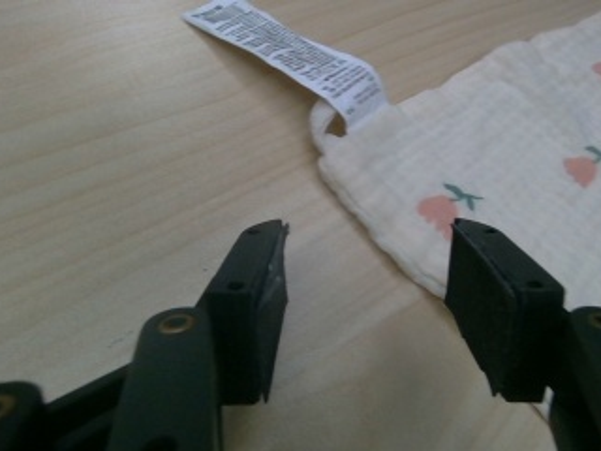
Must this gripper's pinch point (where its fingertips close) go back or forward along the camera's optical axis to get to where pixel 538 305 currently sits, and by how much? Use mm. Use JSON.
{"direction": "back", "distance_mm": 47}

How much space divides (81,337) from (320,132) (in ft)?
0.337

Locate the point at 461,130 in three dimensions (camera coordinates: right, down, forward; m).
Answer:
(0.070, -0.041, 0.171)

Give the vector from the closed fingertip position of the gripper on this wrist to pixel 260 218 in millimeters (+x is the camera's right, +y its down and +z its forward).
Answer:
(-31, -10, 23)

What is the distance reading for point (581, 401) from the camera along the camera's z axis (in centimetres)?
5.9

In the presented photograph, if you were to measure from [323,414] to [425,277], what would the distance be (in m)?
0.055

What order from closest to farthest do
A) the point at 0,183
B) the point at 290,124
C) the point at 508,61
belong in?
the point at 0,183, the point at 290,124, the point at 508,61

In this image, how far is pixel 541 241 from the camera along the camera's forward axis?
0.151 meters

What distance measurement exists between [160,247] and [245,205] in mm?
29

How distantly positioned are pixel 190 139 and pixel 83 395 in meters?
0.100

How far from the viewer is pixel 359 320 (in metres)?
0.125

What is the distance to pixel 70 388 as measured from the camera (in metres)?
0.105

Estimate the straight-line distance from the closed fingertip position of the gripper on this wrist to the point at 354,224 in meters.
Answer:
0.029

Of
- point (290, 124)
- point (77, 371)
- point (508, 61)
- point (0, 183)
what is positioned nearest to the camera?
point (77, 371)

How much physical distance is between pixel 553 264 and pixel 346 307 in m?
0.084

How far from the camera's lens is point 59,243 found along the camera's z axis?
122 millimetres

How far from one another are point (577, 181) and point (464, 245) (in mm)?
122

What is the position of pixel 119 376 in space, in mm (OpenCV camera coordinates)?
(-29, 24, 66)

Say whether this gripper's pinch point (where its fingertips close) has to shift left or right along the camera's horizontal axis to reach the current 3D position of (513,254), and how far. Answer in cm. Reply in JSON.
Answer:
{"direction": "right", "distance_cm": 2.5}

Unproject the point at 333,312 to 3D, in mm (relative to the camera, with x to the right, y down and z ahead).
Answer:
(10, 27, 125)

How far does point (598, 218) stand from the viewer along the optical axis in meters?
0.162

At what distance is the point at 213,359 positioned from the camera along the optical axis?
6.1 cm

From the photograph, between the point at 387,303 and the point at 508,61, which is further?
the point at 508,61

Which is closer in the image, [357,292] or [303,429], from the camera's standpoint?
[303,429]

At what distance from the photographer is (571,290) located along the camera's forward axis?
0.143m

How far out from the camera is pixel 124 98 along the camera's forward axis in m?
0.149

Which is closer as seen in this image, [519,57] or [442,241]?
[442,241]
